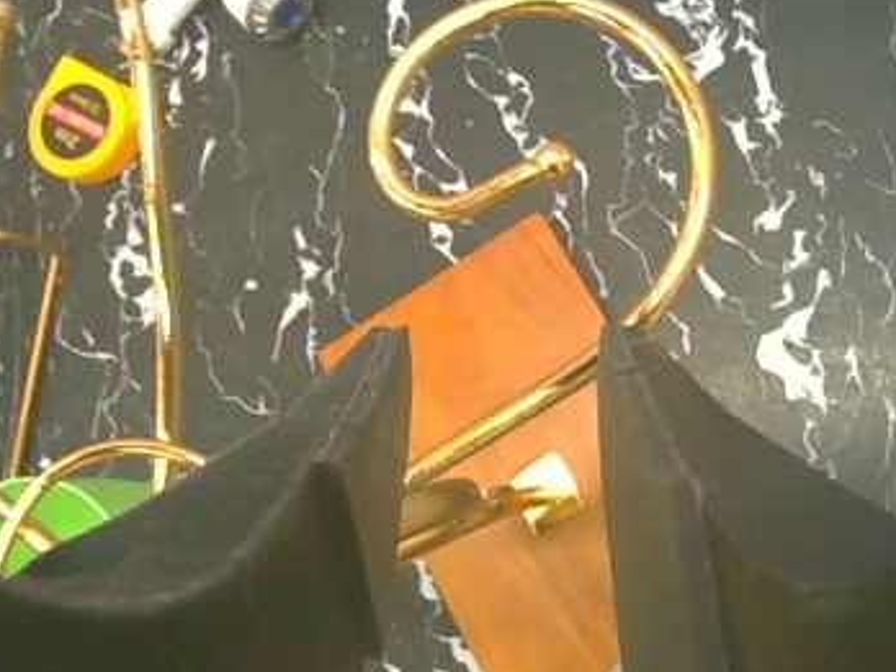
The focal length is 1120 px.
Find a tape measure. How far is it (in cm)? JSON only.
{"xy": [86, 101], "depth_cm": 56.3}
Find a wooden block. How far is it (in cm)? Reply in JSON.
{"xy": [503, 317], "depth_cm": 48.9}
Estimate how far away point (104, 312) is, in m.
0.557
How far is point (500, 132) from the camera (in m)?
0.527
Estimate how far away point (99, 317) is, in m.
0.558
